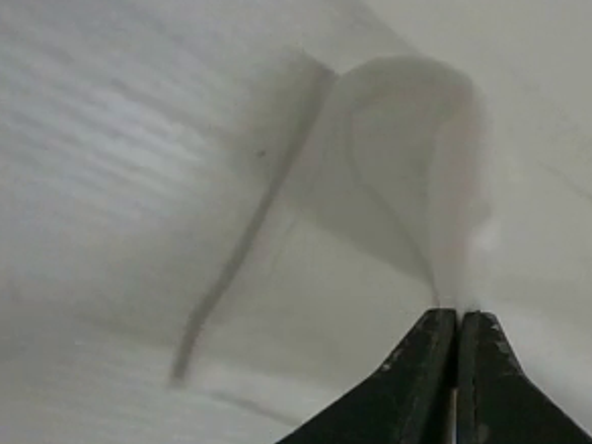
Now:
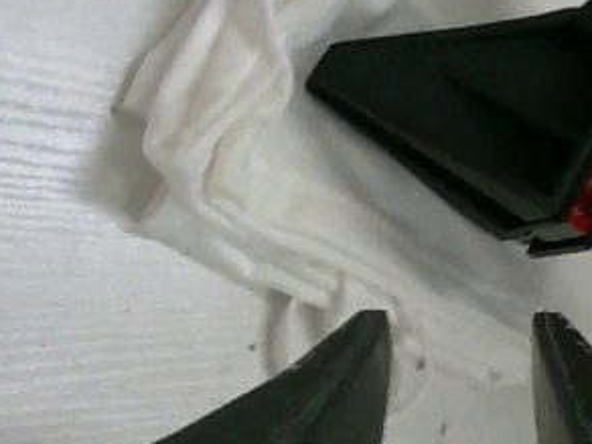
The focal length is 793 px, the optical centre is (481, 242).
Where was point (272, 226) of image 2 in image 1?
out of view
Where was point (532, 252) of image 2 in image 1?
out of view
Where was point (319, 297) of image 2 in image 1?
out of view
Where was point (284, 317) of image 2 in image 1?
out of view
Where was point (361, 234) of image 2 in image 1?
out of view
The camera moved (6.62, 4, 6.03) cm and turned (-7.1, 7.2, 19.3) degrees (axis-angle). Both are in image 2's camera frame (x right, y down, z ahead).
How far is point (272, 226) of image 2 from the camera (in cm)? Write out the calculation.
In image 1: out of view, so can't triangulate
Estimated depth ≈ 23.5 cm
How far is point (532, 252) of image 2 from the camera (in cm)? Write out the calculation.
In image 1: out of view, so can't triangulate
Estimated depth ≈ 27.9 cm
